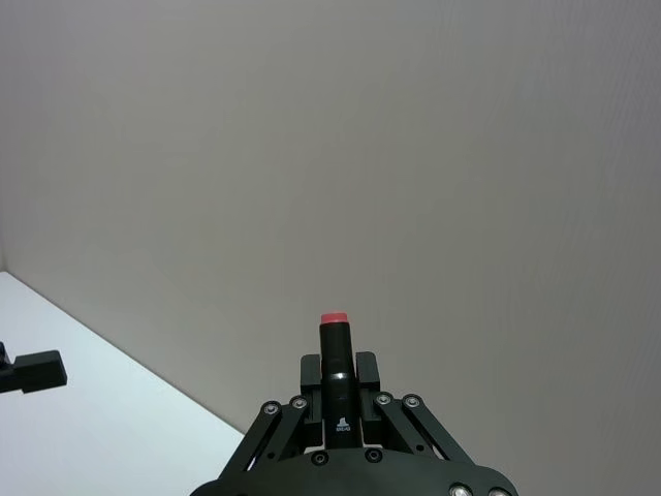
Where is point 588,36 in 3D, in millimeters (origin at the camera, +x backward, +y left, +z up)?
(-194, -125, 102)

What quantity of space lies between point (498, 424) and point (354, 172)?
0.190m

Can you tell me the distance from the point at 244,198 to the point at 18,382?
0.203 m

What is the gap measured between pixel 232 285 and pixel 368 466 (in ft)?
0.971

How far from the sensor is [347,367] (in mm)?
147

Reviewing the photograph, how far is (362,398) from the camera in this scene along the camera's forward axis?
14.0 cm

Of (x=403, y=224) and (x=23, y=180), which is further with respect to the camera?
(x=23, y=180)

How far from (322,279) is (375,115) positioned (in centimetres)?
12.7

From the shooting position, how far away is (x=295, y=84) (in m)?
0.295

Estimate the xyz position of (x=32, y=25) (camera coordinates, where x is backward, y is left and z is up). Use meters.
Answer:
(-0.504, 0.369, 0.279)

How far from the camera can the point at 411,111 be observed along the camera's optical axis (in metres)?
0.251

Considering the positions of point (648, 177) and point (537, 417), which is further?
point (537, 417)

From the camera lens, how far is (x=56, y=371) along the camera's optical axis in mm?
199

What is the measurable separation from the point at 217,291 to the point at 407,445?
0.305 m

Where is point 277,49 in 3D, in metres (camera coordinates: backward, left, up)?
(-0.298, 0.037, 0.147)

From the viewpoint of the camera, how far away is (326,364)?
148mm

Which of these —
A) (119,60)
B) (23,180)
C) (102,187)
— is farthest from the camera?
(23,180)

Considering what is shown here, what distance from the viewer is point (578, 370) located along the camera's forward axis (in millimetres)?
225

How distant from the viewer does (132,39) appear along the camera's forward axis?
395 mm

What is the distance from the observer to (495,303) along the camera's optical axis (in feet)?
0.802

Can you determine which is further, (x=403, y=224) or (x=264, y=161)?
(x=264, y=161)

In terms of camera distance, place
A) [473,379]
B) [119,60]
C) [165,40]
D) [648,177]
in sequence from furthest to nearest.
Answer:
[119,60] → [165,40] → [473,379] → [648,177]

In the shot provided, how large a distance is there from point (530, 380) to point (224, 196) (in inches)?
10.78
